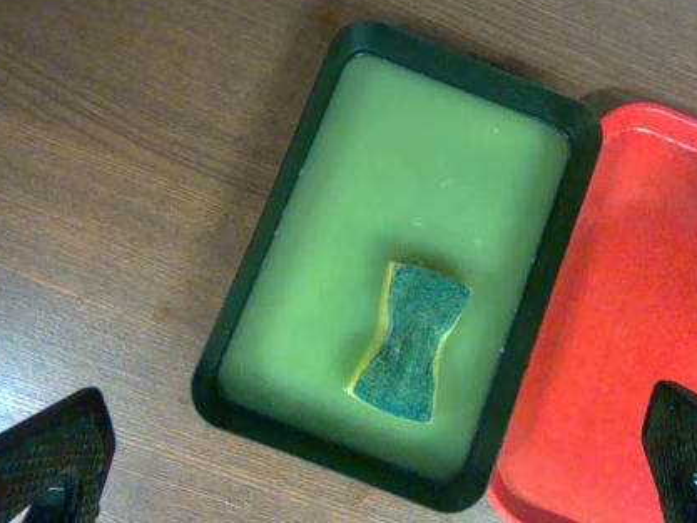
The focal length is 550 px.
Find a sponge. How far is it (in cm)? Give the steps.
Position in the image: (423, 296)
Edge pixels: (387, 411), (433, 271)
Span in pixels = sqrt((433 - 387)**2 + (411 - 271)**2) = 147 px
Real span ~ 9.5 cm
Distance from the camera = focal length * real span / span in pixels = 550 * 9.5 / 147 = 35.5 cm
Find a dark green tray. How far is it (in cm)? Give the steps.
Position in the image: (368, 37)
Edge pixels: (326, 466), (480, 61)
Span in pixels = sqrt((480 - 326)**2 + (466 - 61)**2) = 433 px
Real span ~ 28.0 cm
Distance from the camera = focal length * real span / span in pixels = 550 * 28.0 / 433 = 35.6 cm
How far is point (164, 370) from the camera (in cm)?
35.3
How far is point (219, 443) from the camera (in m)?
0.349
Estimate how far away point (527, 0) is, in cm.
40.6
